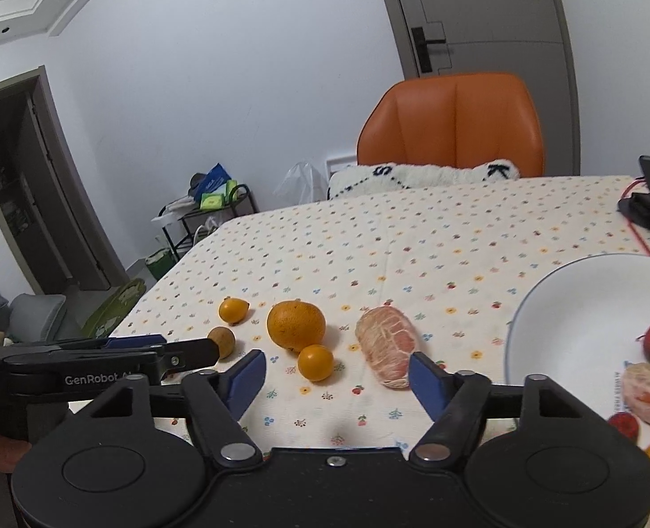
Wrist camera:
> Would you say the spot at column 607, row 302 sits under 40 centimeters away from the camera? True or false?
true
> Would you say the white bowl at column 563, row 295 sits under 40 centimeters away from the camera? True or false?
true
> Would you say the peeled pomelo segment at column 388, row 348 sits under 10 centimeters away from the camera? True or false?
false
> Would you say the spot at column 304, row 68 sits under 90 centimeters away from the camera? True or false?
false
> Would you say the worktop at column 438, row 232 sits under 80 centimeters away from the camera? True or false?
true
